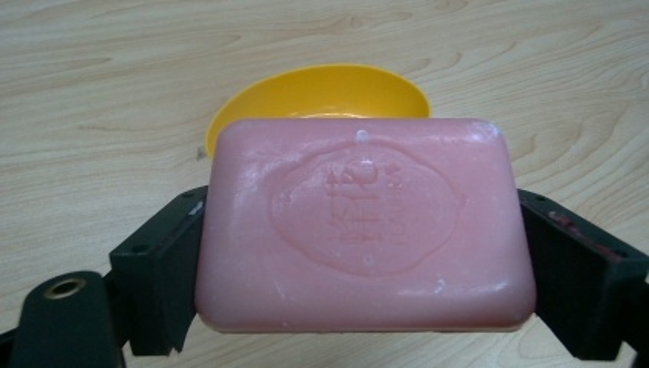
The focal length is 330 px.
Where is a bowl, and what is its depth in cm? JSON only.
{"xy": [322, 95], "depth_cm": 21.1}
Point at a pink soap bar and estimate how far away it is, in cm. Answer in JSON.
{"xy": [366, 230], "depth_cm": 7.6}
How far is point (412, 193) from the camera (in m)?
0.078
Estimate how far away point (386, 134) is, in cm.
8.3
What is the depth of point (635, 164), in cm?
27.0
